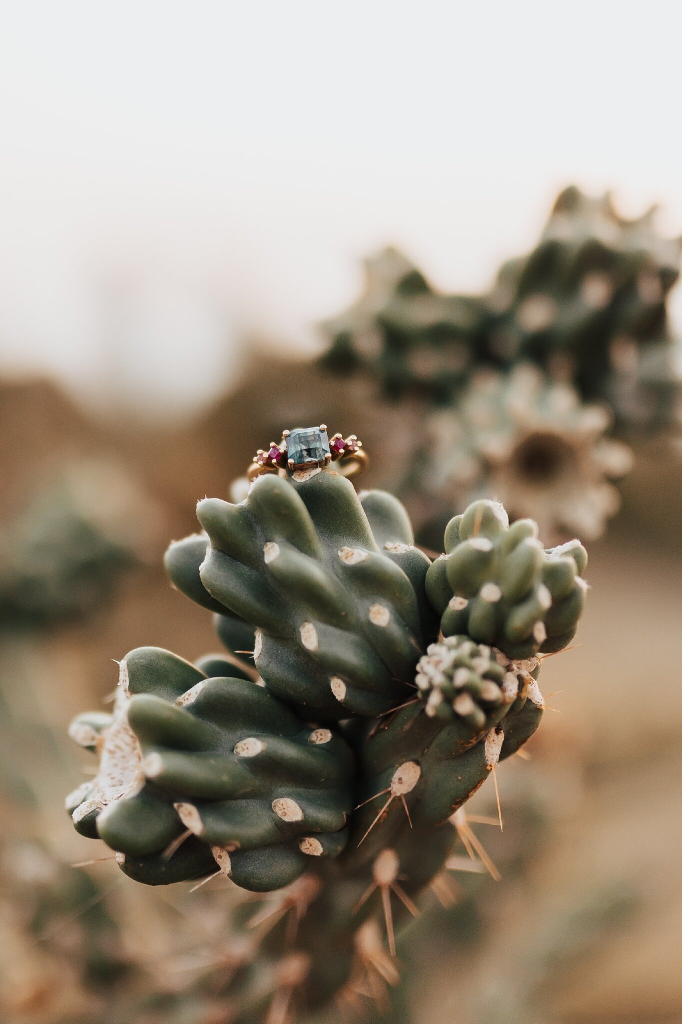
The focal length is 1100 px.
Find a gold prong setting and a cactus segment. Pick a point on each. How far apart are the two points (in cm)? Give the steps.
Gold prong setting: at (310, 453), depth ≈ 19.6 cm
Cactus segment: at (209, 776), depth ≈ 18.0 cm
Offset in the image plane ≈ 5.6 cm
Depth offset = 19.6 − 18.0 = 1.6 cm
Distance = √(offset in the image plane² + depth offset²) = √(5.6² + 1.6²) = 5.8 cm
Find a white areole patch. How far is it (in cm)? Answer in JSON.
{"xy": [119, 753], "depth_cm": 20.3}
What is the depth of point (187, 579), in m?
0.213
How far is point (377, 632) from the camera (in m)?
0.186
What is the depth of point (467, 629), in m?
0.180
